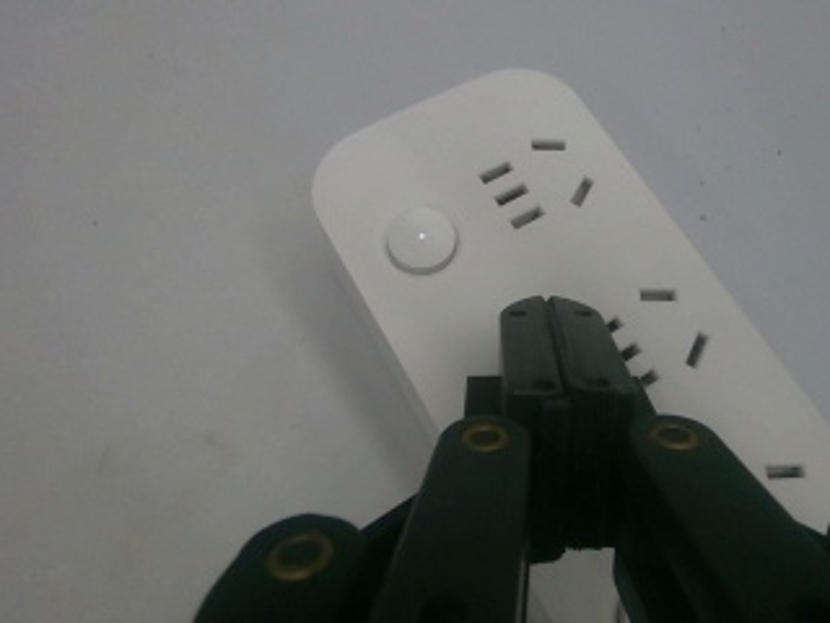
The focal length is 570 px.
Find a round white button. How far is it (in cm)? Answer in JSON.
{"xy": [418, 229], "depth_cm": 11.8}
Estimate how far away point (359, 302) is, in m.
0.119
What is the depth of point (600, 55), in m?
0.180
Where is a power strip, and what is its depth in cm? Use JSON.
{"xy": [488, 206], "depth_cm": 12.2}
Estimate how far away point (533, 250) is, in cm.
11.9
